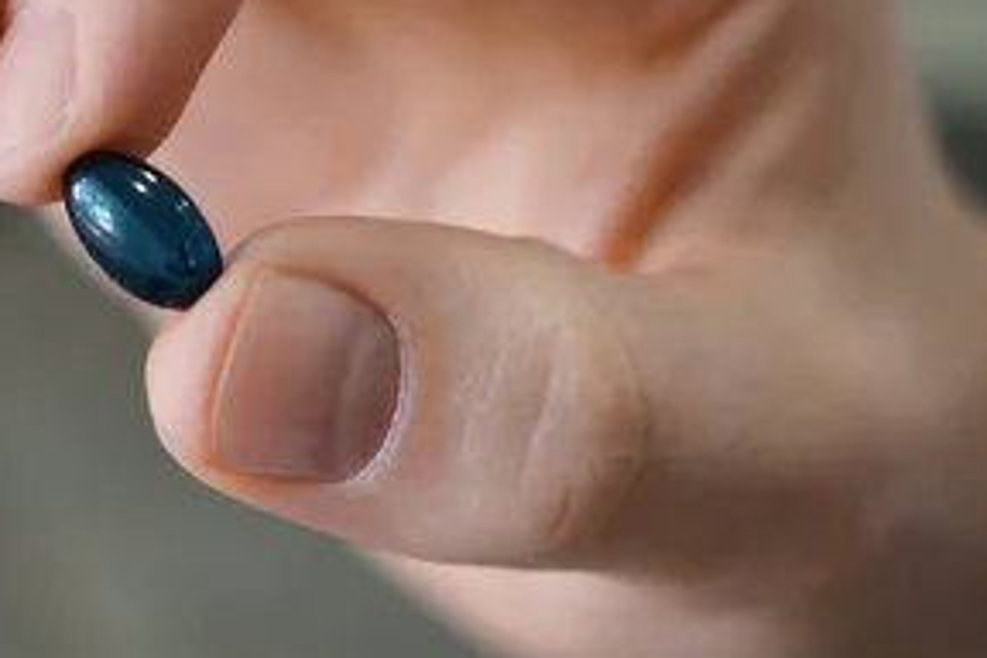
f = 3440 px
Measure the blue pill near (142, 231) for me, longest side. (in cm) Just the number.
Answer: 1.3
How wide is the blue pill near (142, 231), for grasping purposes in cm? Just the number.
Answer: 0.8
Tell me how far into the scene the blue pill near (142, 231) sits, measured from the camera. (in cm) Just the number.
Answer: 24.5
